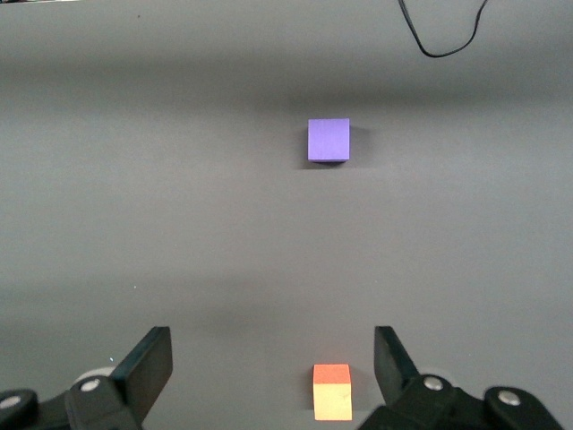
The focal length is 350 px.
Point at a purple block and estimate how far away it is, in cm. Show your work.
Location: (329, 134)
Endpoints: (329, 119), (329, 161)
Apparent size = 161 - 119 = 42 px
Actual size ~ 6.2 cm
Depth = focal length * actual size / apparent size = 350 * 6.2 / 42 = 51.7 cm
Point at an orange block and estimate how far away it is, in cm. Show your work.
Location: (331, 378)
Endpoints: (313, 392), (350, 392)
Apparent size = 350 - 313 = 37 px
Actual size ~ 5.8 cm
Depth = focal length * actual size / apparent size = 350 * 5.8 / 37 = 54.9 cm
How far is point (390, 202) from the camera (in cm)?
57.3
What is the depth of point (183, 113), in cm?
59.3
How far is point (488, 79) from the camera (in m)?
0.542
